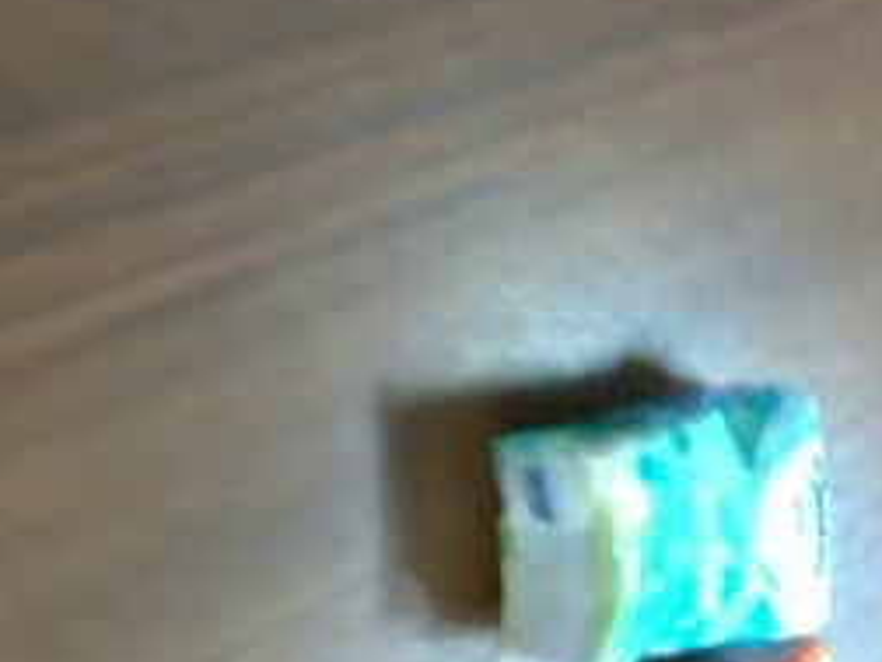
Operator: To get the green packet at pixel (663, 495) out of the picture by the shortest sideways route, do I slide it left or right?
Robot: right
Operator: Suppose the image were accidentally flipped top-to-bottom. On which side of centre would the green packet at pixel (663, 495) then be, right or left?
Robot: right
